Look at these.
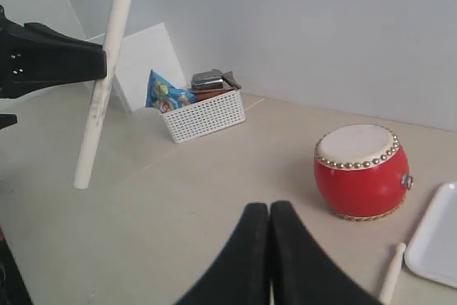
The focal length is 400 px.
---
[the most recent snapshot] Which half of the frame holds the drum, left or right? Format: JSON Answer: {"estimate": "right"}
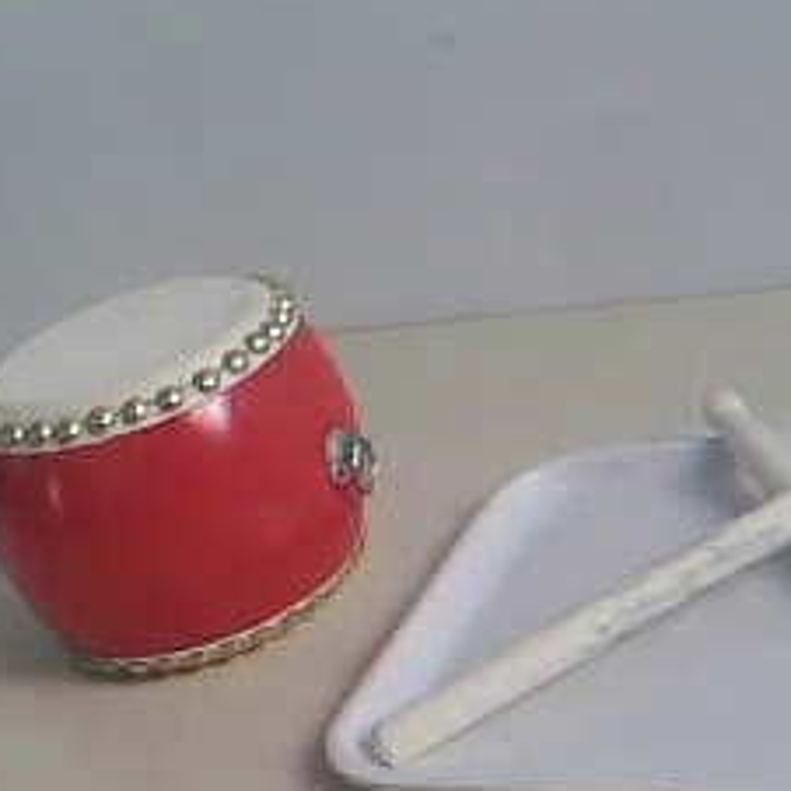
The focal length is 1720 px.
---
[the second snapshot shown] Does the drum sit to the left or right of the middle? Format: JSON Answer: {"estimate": "left"}
